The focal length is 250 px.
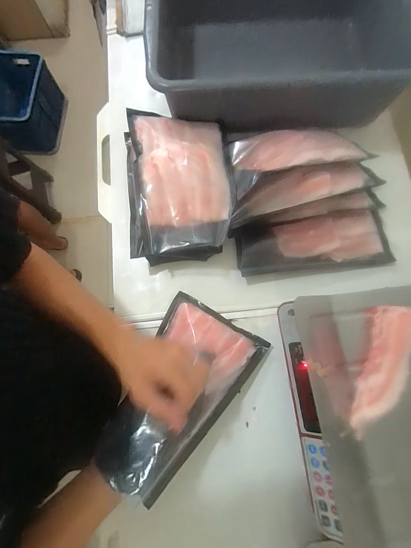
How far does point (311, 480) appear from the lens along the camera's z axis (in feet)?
1.257

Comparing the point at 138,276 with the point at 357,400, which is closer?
the point at 357,400

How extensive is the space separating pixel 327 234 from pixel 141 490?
1.638ft

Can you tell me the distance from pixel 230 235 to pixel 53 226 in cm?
152.9

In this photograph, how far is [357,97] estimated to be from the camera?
454mm

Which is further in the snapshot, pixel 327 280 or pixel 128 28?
pixel 128 28

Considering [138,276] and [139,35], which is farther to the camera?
[139,35]

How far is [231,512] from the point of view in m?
0.458

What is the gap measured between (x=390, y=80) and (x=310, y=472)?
2.161ft

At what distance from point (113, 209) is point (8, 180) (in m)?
1.266

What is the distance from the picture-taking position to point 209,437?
0.450 m

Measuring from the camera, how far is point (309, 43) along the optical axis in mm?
643

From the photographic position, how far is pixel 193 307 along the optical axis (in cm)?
47.0

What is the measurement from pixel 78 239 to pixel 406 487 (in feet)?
5.705

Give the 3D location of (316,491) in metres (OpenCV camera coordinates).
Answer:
(0.171, 0.334, 0.377)

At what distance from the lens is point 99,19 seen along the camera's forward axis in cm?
76.9

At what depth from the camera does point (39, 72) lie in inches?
64.76

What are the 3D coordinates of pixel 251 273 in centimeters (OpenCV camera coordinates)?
(8.8, -0.1, 46.5)

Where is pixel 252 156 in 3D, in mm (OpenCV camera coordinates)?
(89, -223, 467)

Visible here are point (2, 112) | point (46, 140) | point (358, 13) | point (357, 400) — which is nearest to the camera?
point (357, 400)

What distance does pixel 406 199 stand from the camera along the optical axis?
48.7cm

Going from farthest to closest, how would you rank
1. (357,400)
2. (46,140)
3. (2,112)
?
(46,140) > (2,112) > (357,400)

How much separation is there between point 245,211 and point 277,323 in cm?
21.6
